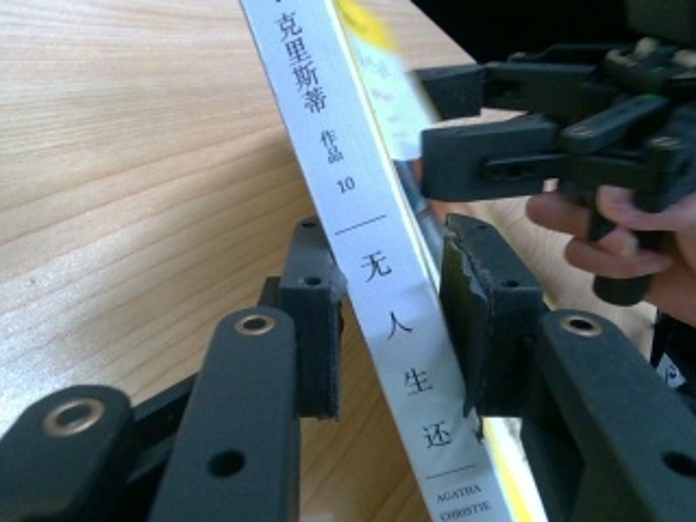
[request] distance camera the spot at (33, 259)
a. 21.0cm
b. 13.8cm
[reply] b.
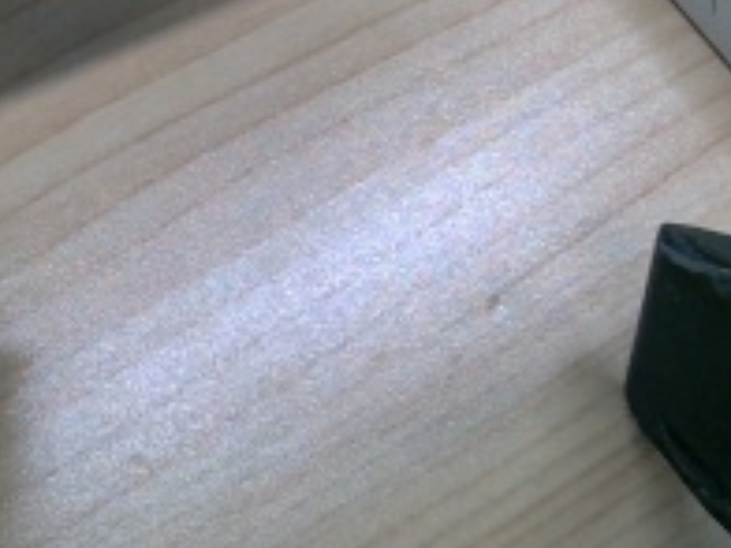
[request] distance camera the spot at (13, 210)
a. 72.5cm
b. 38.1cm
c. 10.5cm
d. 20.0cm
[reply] c.
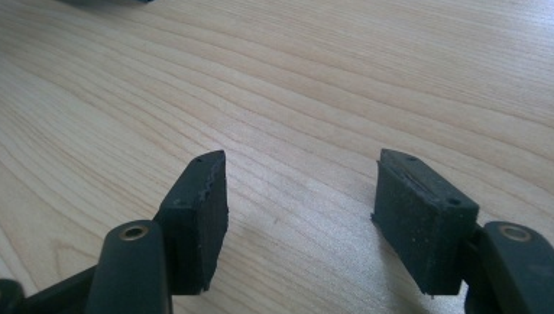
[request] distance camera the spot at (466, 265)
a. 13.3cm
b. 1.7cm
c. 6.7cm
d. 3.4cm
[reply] c.
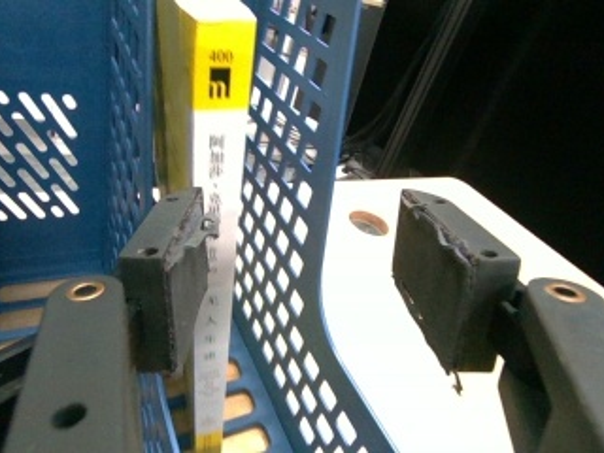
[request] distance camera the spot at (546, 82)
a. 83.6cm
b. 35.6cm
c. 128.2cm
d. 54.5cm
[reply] c.
